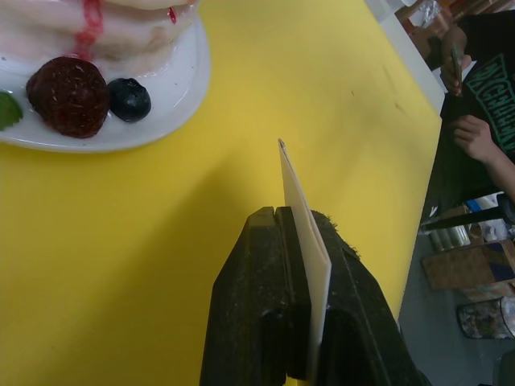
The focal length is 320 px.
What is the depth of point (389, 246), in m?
0.193
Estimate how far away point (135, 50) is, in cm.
9.0
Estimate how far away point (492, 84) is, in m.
0.863
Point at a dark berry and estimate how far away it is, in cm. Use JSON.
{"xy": [129, 98], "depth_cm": 8.9}
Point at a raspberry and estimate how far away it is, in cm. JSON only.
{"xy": [71, 96], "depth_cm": 7.5}
